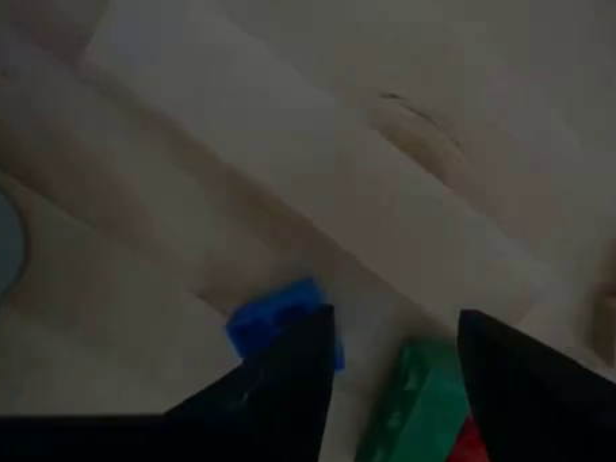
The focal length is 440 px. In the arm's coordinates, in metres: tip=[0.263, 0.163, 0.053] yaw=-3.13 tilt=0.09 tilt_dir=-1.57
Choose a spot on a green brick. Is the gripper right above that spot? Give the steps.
Green brick: at (424, 408)
Where the gripper would land: (387, 251)
Offset right in the picture ≈ 0.011 m
Offset up in the picture ≈ -0.046 m
Picture right, in the arm's axes = (cos(yaw), sin(yaw)) = (cos(-3.13), sin(-3.13)) = (-1.000, -0.012)
Picture up, in the arm's axes = (-sin(yaw), cos(yaw)) = (0.012, -1.000)
Move = offset right * picture right + offset up * picture up = 0.011 * (-1.000, -0.012) + (-0.046) * (0.012, -1.000) = (-0.012, 0.046) m
Goal = tip + move = (0.263, 0.163) + (-0.012, 0.046) = (0.251, 0.209) m
Distance to move = sqrt((-0.012)^2 + 0.046^2) = 0.048 m
Lined up (within 0.02 m)? 0.048 >= 0.02, so no
